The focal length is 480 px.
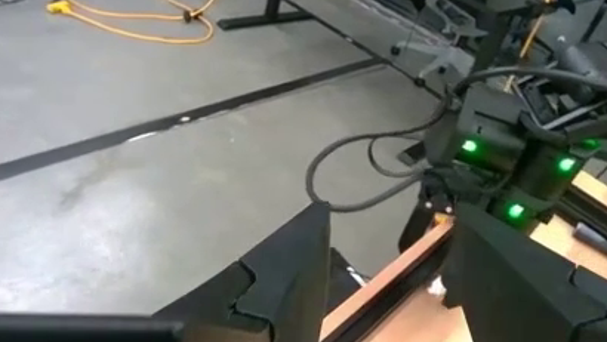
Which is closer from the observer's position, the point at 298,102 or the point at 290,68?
the point at 298,102

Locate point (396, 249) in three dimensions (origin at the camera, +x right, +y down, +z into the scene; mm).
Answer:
(340, 285, 1749)

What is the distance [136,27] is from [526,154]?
8.165 feet

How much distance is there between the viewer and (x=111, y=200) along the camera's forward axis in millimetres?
1612

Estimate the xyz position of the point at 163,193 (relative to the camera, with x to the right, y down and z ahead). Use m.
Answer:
(-0.473, 0.073, 1.688)

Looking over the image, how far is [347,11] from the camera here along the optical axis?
3501 millimetres

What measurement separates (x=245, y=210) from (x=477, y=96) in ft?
4.609

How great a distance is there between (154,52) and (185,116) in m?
0.530

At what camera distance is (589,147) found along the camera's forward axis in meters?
0.375

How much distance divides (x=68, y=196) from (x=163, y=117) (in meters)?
0.540

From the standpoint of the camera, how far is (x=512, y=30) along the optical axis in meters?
2.049

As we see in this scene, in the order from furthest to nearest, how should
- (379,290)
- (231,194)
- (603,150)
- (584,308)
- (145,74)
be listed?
(145,74)
(231,194)
(379,290)
(603,150)
(584,308)

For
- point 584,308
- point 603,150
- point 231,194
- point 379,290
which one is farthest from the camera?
point 231,194

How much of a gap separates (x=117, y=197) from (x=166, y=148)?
0.302 m

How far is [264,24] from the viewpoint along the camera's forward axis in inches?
116.03

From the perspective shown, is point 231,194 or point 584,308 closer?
point 584,308

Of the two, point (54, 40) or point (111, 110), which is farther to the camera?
point (54, 40)

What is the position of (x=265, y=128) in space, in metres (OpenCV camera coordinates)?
(-0.161, -0.191, 2.120)

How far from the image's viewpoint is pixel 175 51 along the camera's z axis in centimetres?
243.6

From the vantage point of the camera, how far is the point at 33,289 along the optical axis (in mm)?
1323

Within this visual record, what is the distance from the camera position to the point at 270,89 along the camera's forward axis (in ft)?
7.816

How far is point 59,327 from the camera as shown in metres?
0.037

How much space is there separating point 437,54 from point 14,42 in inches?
90.15
